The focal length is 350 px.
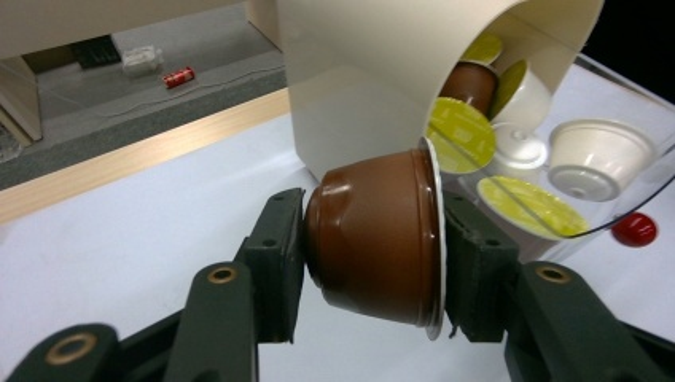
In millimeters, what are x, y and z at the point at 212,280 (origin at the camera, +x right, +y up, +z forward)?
(-24, -17, 67)

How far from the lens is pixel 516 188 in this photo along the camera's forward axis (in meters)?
0.18

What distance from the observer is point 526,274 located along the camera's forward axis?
0.07m

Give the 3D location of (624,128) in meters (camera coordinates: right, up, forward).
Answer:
(0.149, 0.033, 0.178)

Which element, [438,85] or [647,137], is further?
[647,137]

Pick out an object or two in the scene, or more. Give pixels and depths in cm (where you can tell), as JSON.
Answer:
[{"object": "brown coffee capsule", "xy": [374, 234], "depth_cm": 8.1}, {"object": "small red ball", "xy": [634, 231], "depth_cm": 16.1}, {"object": "clear tray", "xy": [631, 188]}]

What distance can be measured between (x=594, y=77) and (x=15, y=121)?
1884 mm

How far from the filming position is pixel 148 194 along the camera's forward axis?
350mm

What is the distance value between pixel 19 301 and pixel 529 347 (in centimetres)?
36.9

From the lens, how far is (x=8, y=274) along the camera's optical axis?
0.29m

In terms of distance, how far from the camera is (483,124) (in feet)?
0.65

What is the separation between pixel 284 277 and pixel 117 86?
2.01 m

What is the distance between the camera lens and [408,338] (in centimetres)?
26.0

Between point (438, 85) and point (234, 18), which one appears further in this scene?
point (234, 18)

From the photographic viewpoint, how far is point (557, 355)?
0.05 meters

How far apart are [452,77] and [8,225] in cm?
41.3

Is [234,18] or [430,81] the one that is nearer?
[430,81]

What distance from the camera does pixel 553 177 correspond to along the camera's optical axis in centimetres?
19.0
